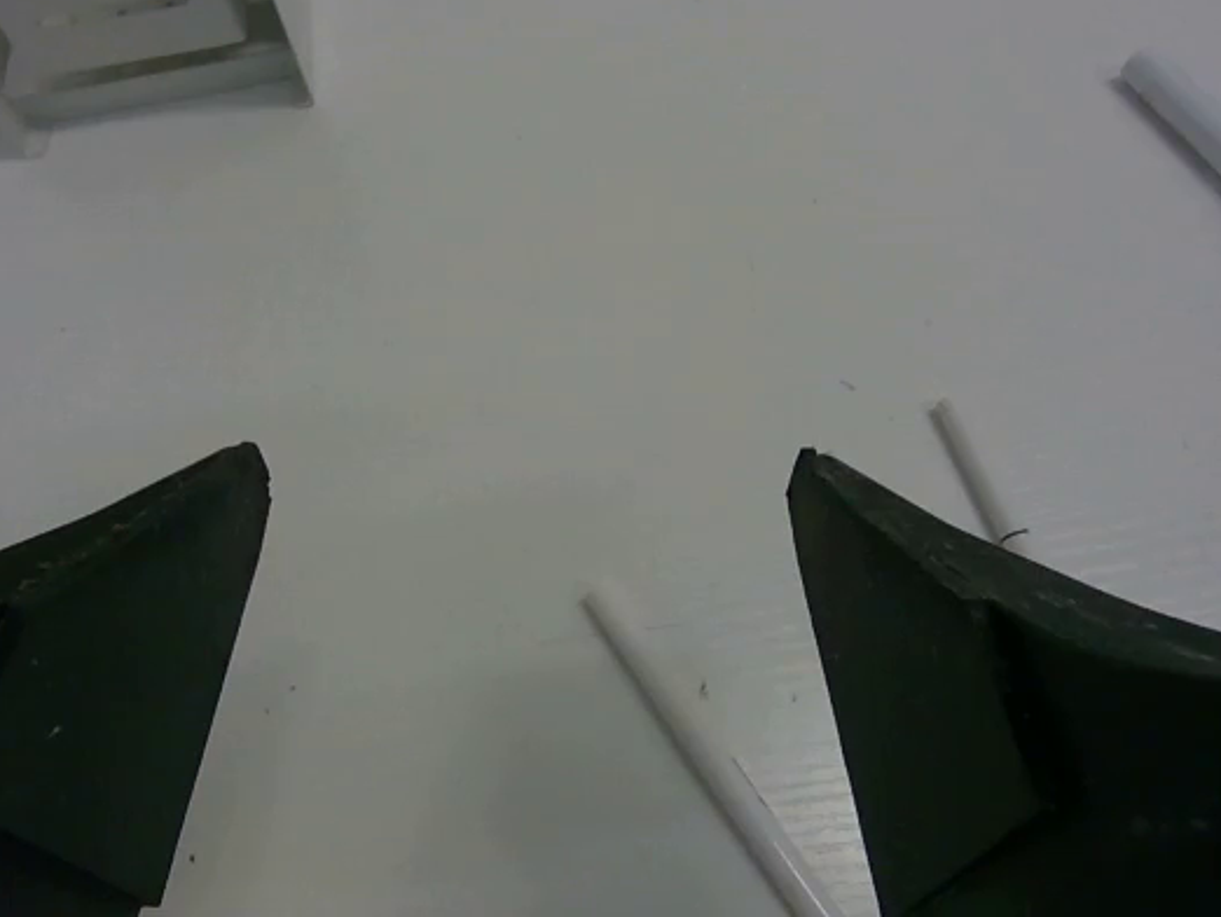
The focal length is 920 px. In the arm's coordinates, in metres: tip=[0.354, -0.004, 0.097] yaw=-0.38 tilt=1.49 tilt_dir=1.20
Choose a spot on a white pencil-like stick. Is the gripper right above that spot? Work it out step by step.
White pencil-like stick: at (976, 478)
Where the gripper would land: (575, 650)
Offset right in the picture ~ 0.106 m
Offset up in the picture ~ 0.040 m
Picture right, in the arm's axes = (cos(yaw), sin(yaw)) = (cos(-0.38), sin(-0.38)) = (0.929, -0.371)
Picture up, in the arm's axes = (-sin(yaw), cos(yaw)) = (0.371, 0.929)
Move = offset right * picture right + offset up * picture up = 0.106 * (0.929, -0.371) + 0.040 * (0.371, 0.929) = (0.113, -0.002) m
New position = tip + move = (0.354, -0.004) + (0.113, -0.002) = (0.467, -0.006) m
Length of the move = sqrt(0.113**2 + (-0.002)**2) = 0.113 m
Lined up (within 0.02 m)? 0.113 >= 0.02, so no
